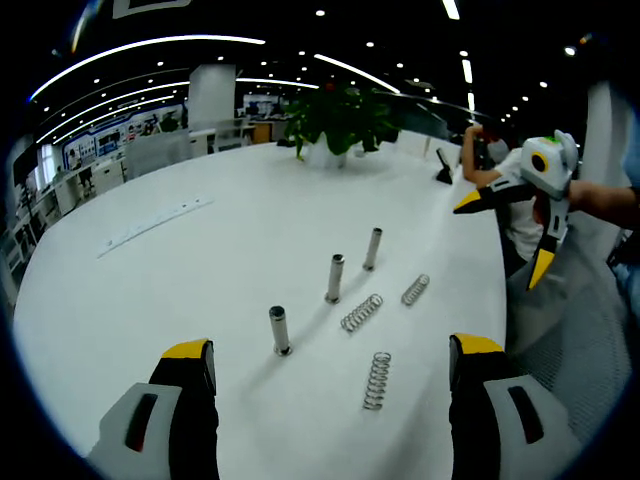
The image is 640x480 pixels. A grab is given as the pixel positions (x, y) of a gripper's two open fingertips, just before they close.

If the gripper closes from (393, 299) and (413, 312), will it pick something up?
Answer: No

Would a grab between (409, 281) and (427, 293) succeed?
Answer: Yes

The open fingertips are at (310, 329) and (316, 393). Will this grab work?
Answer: No

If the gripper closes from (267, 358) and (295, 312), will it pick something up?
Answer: Yes

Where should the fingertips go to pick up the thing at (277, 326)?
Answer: [[260, 329], [302, 337]]

